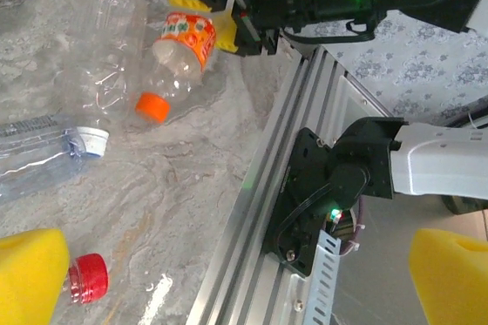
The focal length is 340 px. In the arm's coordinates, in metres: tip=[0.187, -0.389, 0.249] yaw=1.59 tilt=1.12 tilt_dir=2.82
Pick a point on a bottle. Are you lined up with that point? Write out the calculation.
Bottle: pixel (0, 163)
Where the gripper would land if lowered straight down: (75, 298)
Error right in the image ≈ -0.071 m
Error up in the image ≈ 0.077 m
Image right, in the arm's axes = (cos(yaw), sin(yaw)) = (cos(1.59), sin(1.59)) = (-0.019, 1.000)
Image up, in the arm's axes = (-sin(yaw), cos(yaw)) = (-1.000, -0.019)
Move = error right · image right + error up · image up = -0.071 · (-0.019, 1.000) + 0.077 · (-1.000, -0.019) = (-0.076, -0.072) m
New position = tip + move = (0.187, -0.389) + (-0.076, -0.072) = (0.111, -0.461) m
Distance to move = √((-0.076)² + (-0.072)²) = 0.105 m
Lined up (within 0.02 m)? 0.105 ≥ 0.02, so no
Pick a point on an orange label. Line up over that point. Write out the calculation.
Orange label: pixel (192, 31)
Where the gripper would land if lowered straight down: (75, 298)
Error right in the image ≈ 0.046 m
Error up in the image ≈ 0.238 m
Image right, in the arm's axes = (cos(yaw), sin(yaw)) = (cos(1.59), sin(1.59)) = (-0.019, 1.000)
Image up, in the arm's axes = (-sin(yaw), cos(yaw)) = (-1.000, -0.019)
Move = error right · image right + error up · image up = 0.046 · (-0.019, 1.000) + 0.238 · (-1.000, -0.019) = (-0.239, 0.041) m
New position = tip + move = (0.187, -0.389) + (-0.239, 0.041) = (-0.052, -0.348) m
Distance to move = √((-0.239)² + 0.041²) = 0.242 m
Lined up already (within 0.02 m)? 0.242 ≥ 0.02, so no
